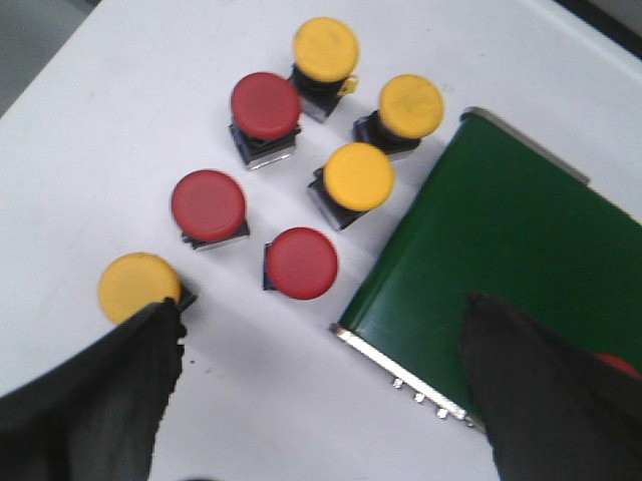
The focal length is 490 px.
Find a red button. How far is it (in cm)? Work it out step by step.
Position in the image: (266, 104)
Edges: (231, 106), (300, 106)
Size in the image = 300 − 231 = 69 px
Real size ≈ 3.7 cm
Distance from the camera = focal length × real size ÷ size in the image = 490 × 3.7 ÷ 69 = 26.3 cm
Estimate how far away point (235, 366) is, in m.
0.312
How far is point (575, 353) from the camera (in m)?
0.085
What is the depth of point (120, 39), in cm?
33.6
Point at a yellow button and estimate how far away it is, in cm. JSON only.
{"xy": [138, 280], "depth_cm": 24.1}
